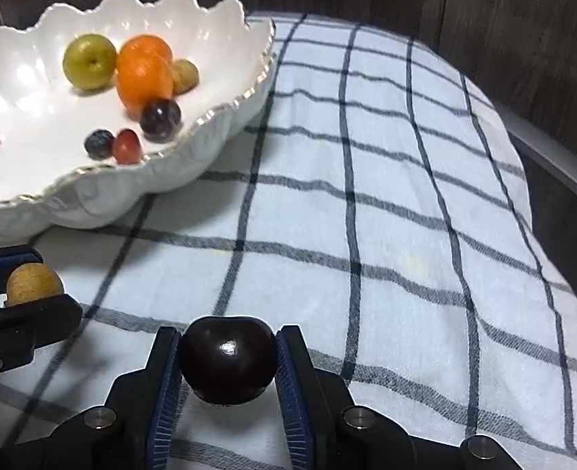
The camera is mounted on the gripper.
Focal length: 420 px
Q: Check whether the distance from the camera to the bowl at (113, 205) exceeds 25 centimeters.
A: No
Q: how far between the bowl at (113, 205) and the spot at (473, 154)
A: Approx. 23.5 centimeters
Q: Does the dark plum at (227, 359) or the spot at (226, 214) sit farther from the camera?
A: The spot at (226, 214)
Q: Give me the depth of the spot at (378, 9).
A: Approx. 50.1 centimeters
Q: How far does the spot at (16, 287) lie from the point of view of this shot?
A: Approx. 12.0 centimeters
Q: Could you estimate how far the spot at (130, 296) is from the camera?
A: Approx. 19.2 centimeters
